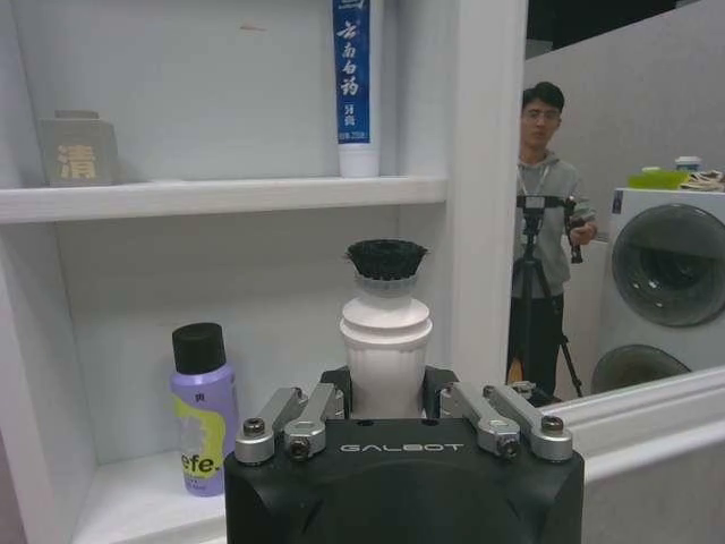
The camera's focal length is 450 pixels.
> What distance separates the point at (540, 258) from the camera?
roughly 202.8 centimetres
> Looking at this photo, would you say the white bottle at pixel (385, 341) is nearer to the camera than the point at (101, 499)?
yes
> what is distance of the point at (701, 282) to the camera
roughly 133.5 centimetres
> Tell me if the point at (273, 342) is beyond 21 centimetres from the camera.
yes
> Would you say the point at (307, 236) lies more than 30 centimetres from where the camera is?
yes
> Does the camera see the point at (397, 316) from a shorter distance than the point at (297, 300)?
yes
